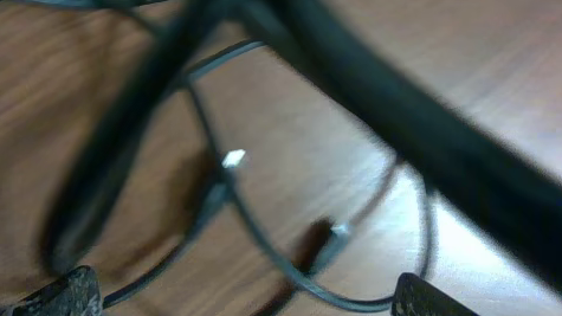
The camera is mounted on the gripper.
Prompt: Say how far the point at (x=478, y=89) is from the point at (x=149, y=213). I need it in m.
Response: 0.240

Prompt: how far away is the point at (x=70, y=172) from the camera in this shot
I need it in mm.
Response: 185

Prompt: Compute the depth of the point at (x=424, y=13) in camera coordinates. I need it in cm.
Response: 26.6

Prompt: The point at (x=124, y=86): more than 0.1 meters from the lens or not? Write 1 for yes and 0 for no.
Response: 1

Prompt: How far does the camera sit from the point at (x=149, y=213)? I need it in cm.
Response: 20.0

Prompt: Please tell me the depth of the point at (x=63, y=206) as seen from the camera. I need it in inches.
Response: 7.2

